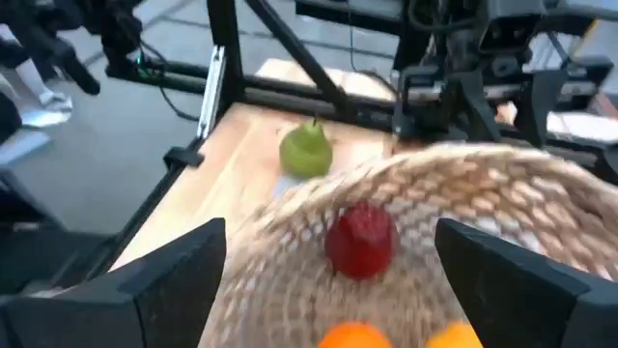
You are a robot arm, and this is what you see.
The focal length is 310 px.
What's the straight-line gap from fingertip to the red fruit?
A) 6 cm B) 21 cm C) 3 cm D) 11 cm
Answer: B
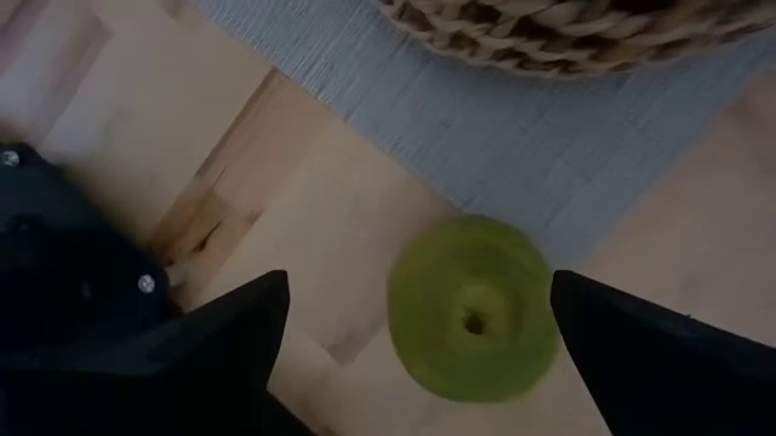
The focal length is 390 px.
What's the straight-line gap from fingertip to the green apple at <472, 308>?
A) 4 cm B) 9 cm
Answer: B
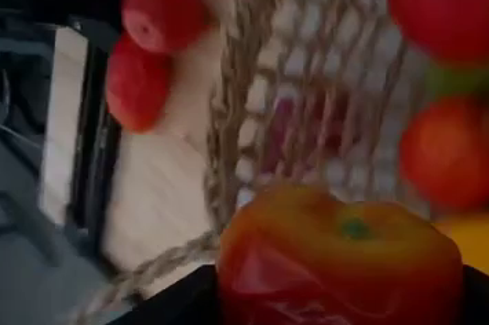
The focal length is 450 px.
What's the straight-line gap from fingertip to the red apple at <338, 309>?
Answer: 3 cm.
